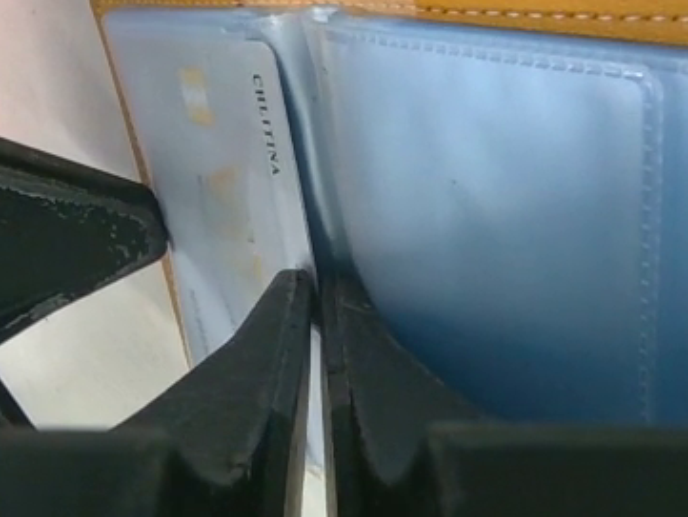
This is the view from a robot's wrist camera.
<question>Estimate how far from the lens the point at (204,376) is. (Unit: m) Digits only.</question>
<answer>0.096</answer>
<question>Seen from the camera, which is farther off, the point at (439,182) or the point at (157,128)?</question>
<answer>point at (157,128)</answer>
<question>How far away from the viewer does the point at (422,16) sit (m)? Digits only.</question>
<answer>0.119</answer>
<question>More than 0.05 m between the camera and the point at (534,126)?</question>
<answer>Yes</answer>
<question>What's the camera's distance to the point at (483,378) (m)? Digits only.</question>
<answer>0.138</answer>
